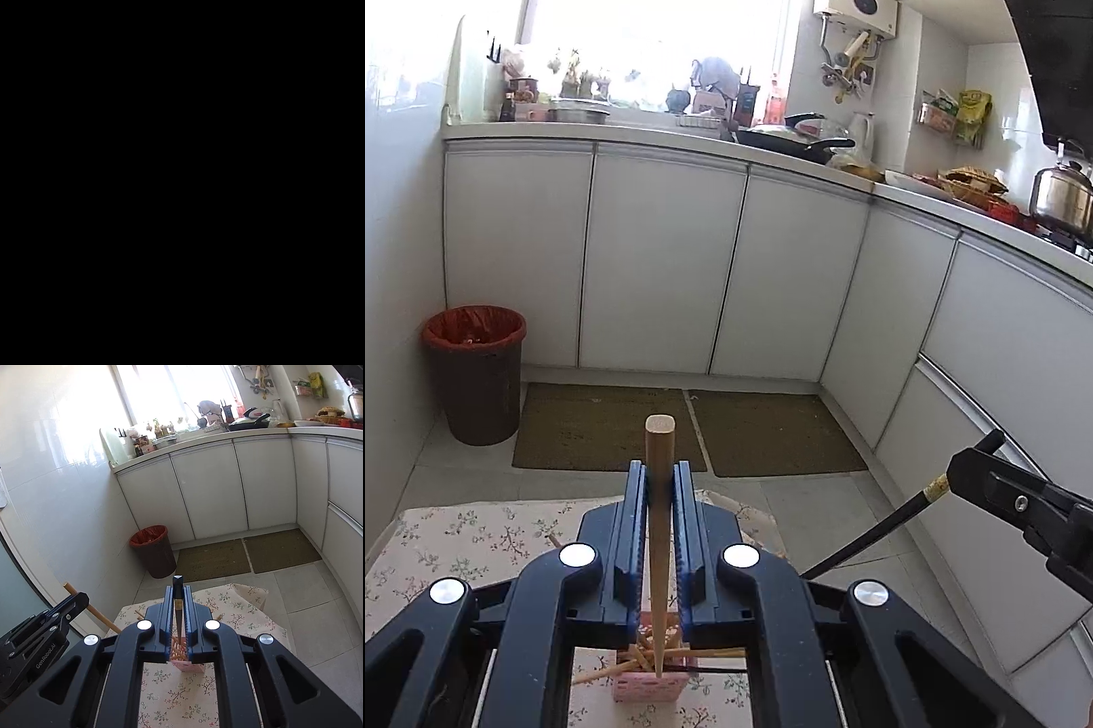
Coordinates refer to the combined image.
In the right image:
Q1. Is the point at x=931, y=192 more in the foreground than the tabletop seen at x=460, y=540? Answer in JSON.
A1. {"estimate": false}

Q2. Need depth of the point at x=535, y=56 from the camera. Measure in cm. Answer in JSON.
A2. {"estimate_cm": 111.9}

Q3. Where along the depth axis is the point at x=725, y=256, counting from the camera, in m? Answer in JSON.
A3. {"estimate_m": 1.138}

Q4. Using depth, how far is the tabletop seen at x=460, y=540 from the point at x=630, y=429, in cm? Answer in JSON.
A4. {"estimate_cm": 71.2}

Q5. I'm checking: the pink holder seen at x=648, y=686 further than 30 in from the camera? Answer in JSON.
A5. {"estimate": false}

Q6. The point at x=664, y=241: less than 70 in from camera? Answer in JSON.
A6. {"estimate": true}

